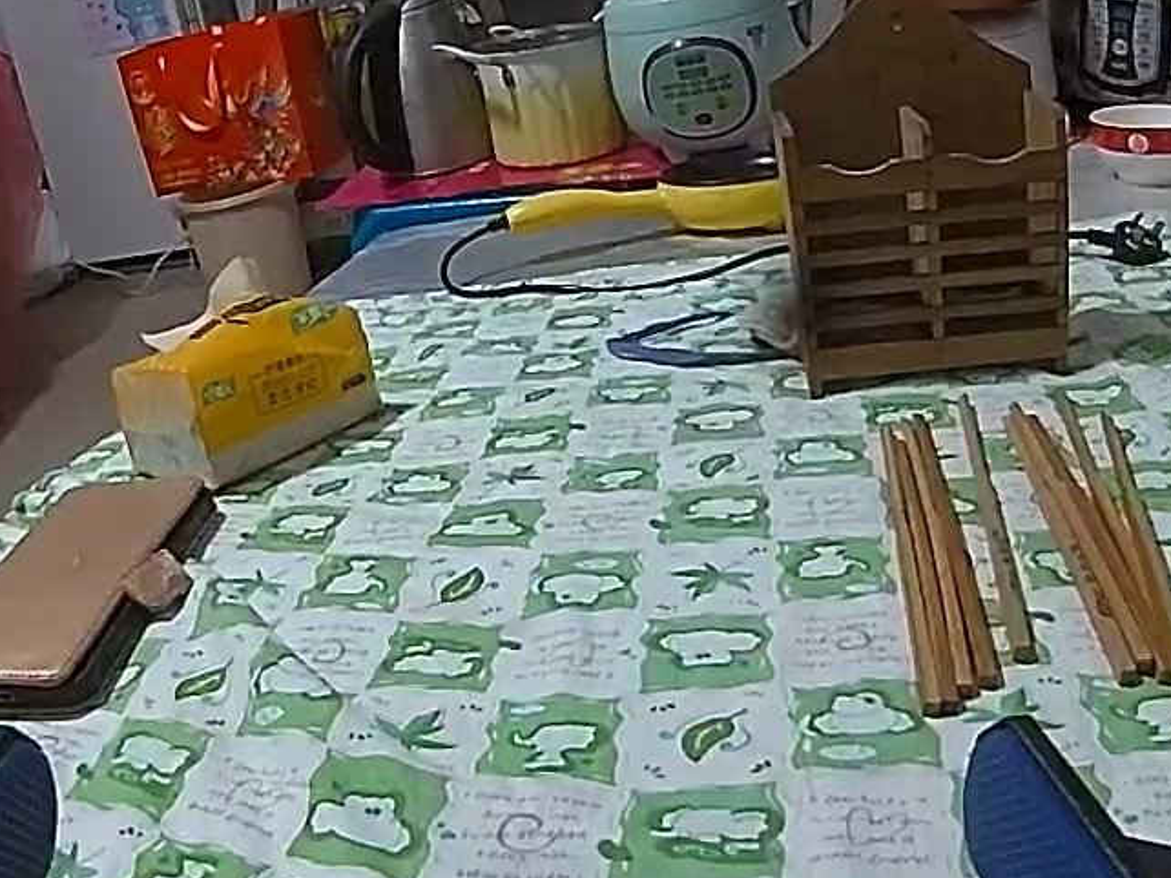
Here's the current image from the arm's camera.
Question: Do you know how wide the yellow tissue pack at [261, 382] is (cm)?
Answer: about 8.1 cm

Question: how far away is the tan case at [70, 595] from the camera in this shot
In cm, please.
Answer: about 43.3 cm

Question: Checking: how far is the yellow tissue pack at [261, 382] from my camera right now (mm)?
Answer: about 565 mm

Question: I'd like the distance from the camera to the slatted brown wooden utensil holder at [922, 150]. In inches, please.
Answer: about 20.1 in

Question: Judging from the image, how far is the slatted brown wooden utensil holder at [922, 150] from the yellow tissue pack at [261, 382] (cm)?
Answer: about 35.0 cm

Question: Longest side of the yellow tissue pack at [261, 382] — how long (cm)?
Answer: about 14.3 cm

